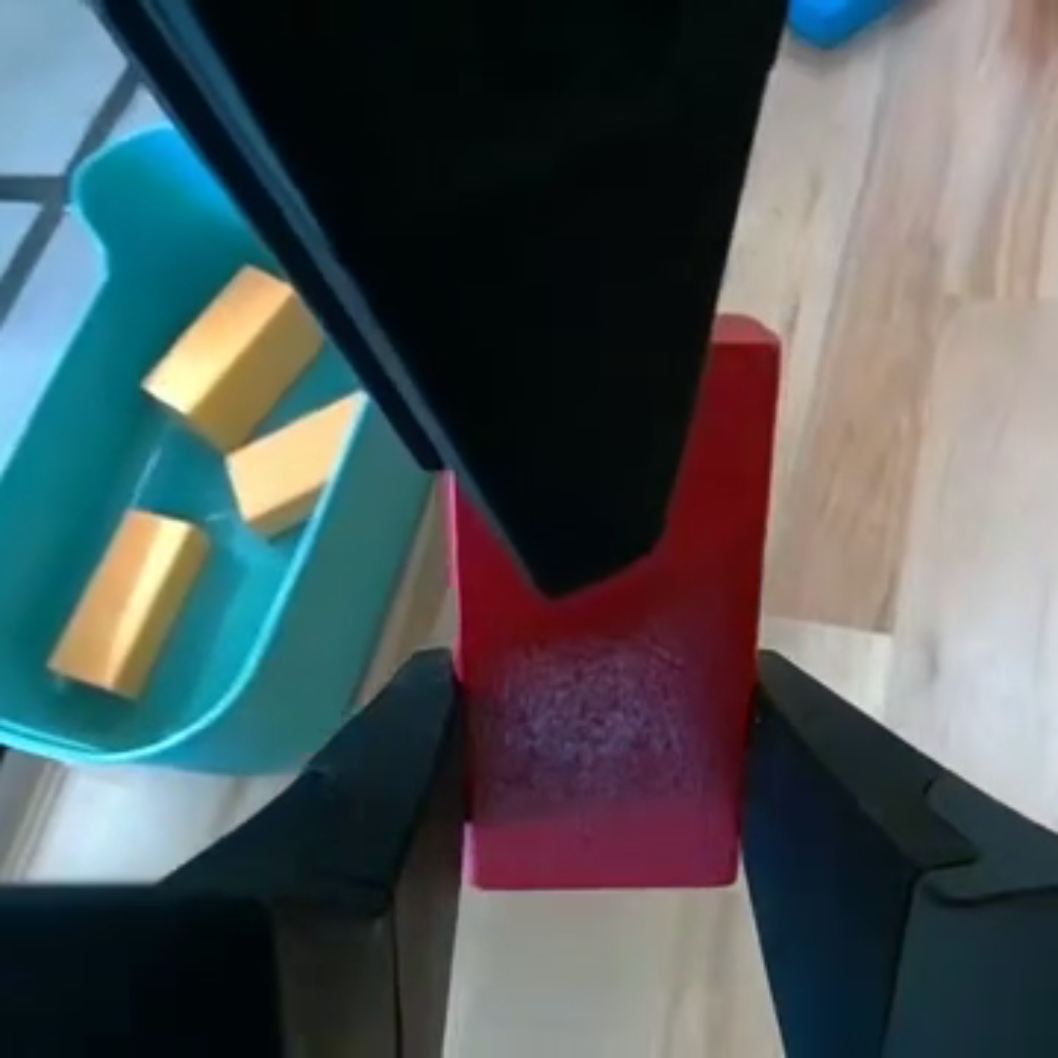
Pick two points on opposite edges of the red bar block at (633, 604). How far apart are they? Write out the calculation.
Actual span ≈ 2.8 cm
Edge pixels: (455, 590), (757, 614)
Span in pixels = sqrt((757 - 455)^2 + (614 - 590)^2) = 303 px
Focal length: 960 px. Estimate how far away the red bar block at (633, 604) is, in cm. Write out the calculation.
Depth = focal length * actual span / span in pixels = 960 * 2.8 / 303 = 8.9 cm
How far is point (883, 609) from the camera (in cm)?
27.3
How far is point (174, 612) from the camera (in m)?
0.332
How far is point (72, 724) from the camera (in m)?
0.318
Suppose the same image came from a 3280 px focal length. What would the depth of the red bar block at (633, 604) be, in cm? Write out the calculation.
Depth = focal length * actual span / span in pixels = 3280 * 2.8 / 303 = 30.3 cm
